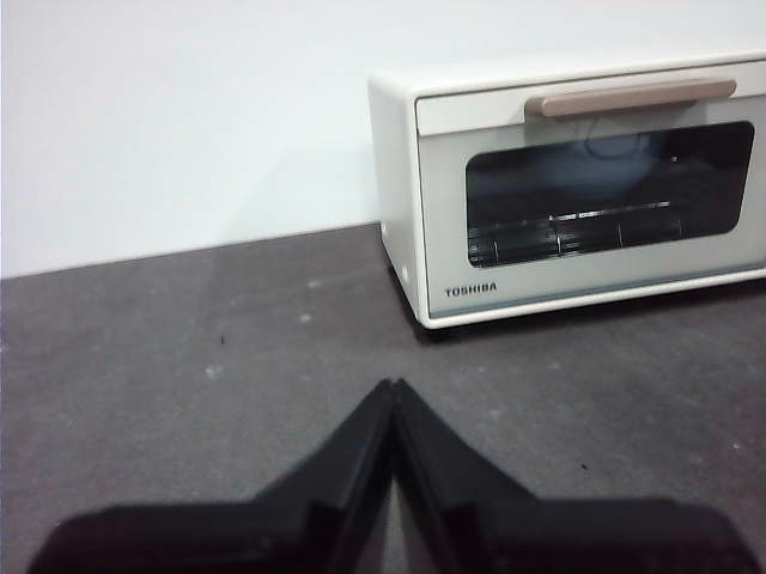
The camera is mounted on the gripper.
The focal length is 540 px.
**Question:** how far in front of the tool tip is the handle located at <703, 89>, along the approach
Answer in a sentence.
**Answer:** Ignoring sideways offset, the handle located at <703, 89> is ahead of the fingertips along the approach axis by 26.8 cm.

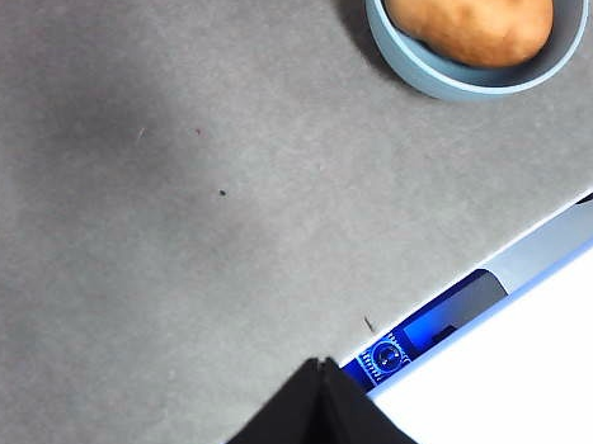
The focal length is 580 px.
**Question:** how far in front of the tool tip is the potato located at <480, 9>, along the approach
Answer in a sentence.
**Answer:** Ignoring sideways offset, the potato located at <480, 9> is ahead of the fingertips along the approach axis by 21.8 cm.

